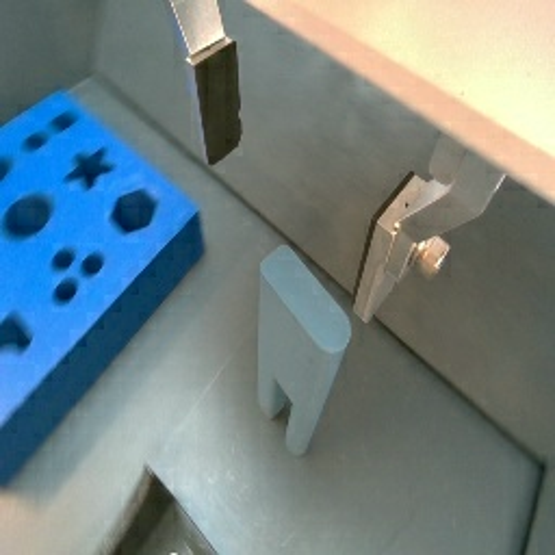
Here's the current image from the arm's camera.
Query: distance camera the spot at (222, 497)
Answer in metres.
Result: 0.262 metres
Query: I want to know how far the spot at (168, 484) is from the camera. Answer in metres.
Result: 0.265 metres
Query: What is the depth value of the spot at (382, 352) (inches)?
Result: 12.6 inches
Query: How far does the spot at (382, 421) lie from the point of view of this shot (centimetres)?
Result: 29.3 centimetres
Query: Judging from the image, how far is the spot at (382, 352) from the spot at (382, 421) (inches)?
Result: 2.0 inches
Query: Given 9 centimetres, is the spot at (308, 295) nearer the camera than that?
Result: no
